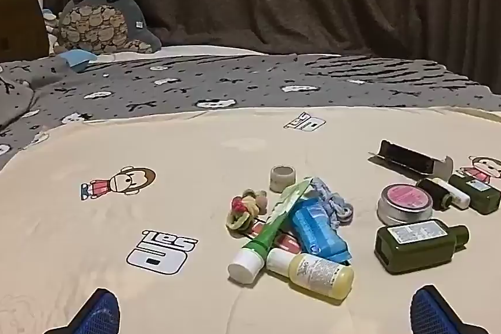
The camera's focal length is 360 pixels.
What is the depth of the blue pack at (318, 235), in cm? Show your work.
True size ≈ 3.9 cm
Edge pixels: (301, 244), (334, 227)
Apparent size = √((334 − 301)² + (244 − 227)²) = 37 px
Depth = focal length × true size / apparent size = 360 × 3.9 / 37 = 37.9 cm
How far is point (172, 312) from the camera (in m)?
0.298
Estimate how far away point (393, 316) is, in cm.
28.7
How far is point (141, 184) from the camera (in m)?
0.505
